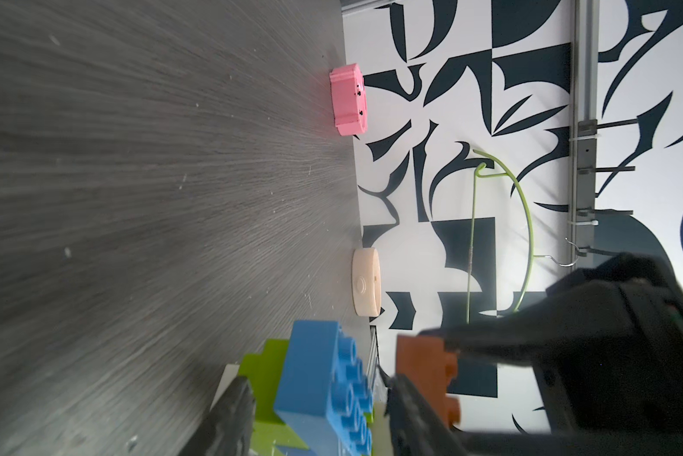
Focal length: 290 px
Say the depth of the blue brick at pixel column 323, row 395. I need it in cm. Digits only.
9.1
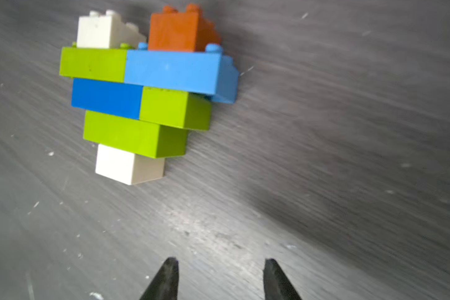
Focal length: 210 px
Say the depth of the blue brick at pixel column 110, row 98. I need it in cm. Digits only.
13.1
